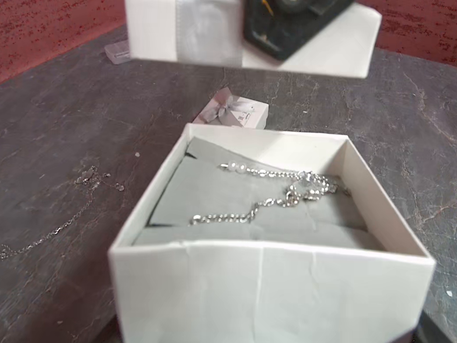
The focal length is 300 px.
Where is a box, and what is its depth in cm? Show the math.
Position in the image: (213, 302)
Edges: (113, 242), (424, 249)
Span in pixels = sqrt((424 - 113)^2 + (249 - 242)^2) = 311 px
Real span: about 7.1 cm
Depth = focal length * real span / span in pixels = 300 * 7.1 / 311 = 6.8 cm
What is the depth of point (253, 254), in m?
0.065
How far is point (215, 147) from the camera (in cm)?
12.8
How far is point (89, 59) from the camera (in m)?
0.509
